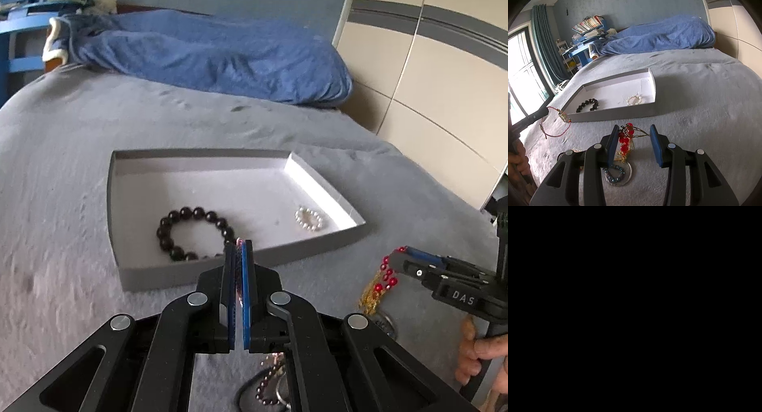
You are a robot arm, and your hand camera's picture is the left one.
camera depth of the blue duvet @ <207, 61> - 84.7 centimeters.
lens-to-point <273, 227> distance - 30.0 centimeters.
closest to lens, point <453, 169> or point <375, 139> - Point <375, 139>.
